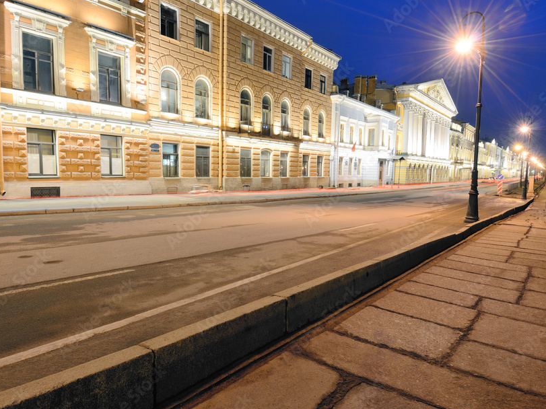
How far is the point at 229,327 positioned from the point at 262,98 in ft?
85.8

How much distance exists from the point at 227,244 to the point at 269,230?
2233mm

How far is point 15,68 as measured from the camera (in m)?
15.5

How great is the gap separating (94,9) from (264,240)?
1692 centimetres

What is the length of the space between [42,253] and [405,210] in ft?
48.5

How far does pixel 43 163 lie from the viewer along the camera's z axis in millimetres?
16561

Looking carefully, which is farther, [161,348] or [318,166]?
[318,166]

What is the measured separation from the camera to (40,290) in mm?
4710

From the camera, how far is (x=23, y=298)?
4.41m

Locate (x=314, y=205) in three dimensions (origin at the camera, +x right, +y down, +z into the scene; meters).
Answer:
(2.11, 0.05, 18.11)

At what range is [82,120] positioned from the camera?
17313mm

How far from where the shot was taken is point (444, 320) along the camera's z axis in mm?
4295

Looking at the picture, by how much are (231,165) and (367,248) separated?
18202 millimetres

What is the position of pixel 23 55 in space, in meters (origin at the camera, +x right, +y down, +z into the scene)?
(-11.34, -6.77, 15.84)

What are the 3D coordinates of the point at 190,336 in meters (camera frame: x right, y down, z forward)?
(-0.66, 1.05, 2.78)

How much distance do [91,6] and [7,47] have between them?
15.4ft

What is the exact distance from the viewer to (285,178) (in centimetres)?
3000

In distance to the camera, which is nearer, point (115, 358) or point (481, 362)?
point (115, 358)

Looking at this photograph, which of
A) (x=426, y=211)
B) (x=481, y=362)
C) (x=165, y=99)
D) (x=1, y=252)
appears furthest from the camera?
(x=165, y=99)

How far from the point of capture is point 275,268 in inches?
238

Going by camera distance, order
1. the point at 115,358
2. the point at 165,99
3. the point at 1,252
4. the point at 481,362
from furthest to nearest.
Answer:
the point at 165,99, the point at 1,252, the point at 481,362, the point at 115,358

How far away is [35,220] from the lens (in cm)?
1071
